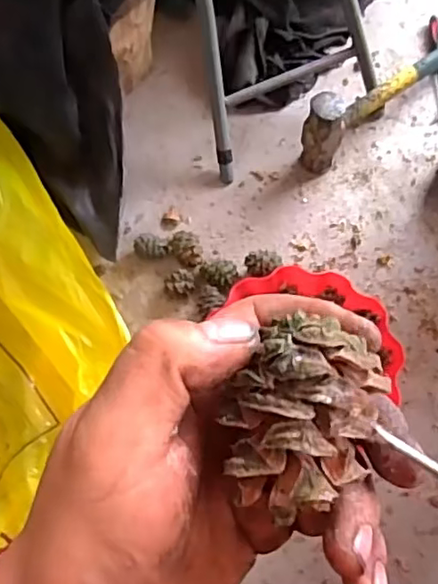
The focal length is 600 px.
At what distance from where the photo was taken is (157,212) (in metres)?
0.82

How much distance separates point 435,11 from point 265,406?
0.90 metres

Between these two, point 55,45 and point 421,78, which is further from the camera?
point 421,78

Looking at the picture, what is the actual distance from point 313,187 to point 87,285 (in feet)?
1.08

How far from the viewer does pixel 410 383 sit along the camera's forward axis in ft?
2.33

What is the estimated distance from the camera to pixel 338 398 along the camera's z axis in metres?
0.16

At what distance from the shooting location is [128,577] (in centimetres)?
16.1

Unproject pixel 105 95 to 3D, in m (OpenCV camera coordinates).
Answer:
(-0.133, -0.231, 0.732)

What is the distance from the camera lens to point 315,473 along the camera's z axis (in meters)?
0.17

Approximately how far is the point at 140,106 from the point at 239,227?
237 millimetres

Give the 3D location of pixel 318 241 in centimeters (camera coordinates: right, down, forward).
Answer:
(13.2, -6.6, 78.8)

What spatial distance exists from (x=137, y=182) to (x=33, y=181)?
149mm

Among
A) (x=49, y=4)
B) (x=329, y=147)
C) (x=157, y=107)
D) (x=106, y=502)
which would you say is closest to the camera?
(x=106, y=502)

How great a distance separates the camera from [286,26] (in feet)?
2.86

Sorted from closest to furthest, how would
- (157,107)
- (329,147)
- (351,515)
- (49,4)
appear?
(351,515), (49,4), (329,147), (157,107)

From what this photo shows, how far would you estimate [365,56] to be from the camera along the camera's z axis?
77.9 centimetres

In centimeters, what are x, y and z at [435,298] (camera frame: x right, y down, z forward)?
(27.9, 0.8, 75.3)

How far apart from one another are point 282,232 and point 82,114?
0.29 metres

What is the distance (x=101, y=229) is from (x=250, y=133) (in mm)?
254

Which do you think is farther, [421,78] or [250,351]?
[421,78]

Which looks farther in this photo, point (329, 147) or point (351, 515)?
point (329, 147)

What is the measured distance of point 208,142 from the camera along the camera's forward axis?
2.777ft

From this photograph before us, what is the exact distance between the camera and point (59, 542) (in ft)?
0.52
